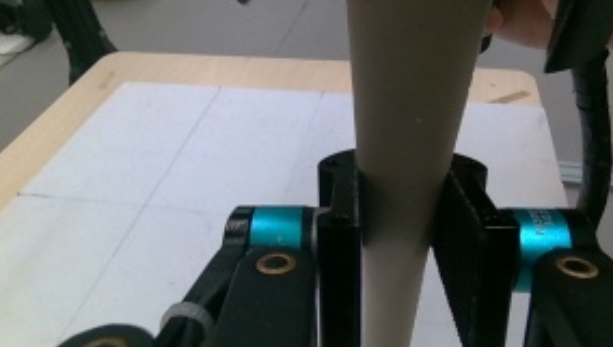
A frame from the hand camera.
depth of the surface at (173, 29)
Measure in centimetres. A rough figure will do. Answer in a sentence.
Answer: The surface at (173, 29) sits 213cm from the camera.
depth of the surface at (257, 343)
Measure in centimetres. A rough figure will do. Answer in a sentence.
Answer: The surface at (257, 343) sits 6cm from the camera.
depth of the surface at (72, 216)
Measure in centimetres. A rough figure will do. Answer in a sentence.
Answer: The surface at (72, 216) sits 44cm from the camera.
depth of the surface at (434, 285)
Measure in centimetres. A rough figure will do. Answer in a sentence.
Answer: The surface at (434, 285) sits 35cm from the camera.
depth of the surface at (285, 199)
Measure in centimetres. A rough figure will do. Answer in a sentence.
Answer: The surface at (285, 199) sits 43cm from the camera.
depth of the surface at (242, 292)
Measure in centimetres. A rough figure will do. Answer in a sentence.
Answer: The surface at (242, 292) sits 6cm from the camera.
